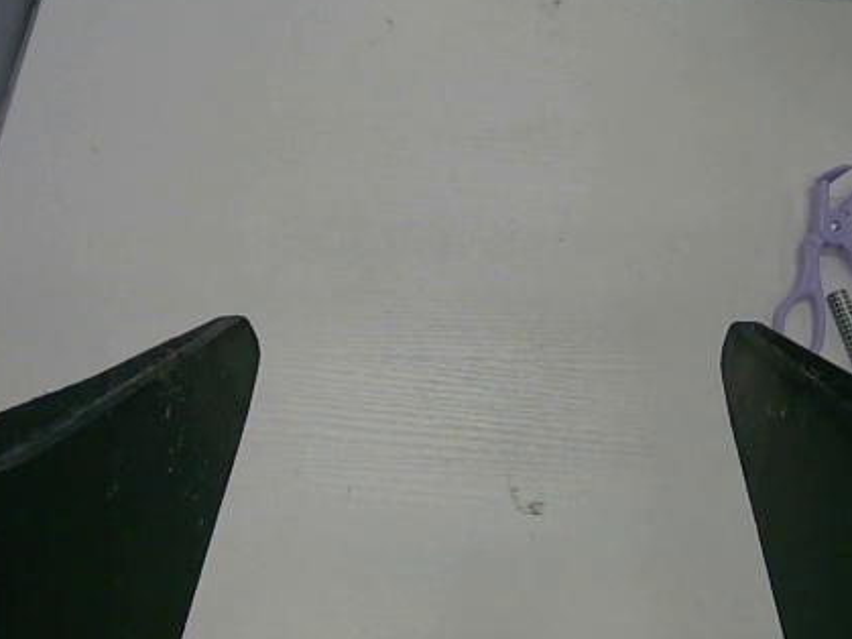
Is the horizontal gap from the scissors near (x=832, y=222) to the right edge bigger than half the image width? no
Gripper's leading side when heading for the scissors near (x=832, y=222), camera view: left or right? right
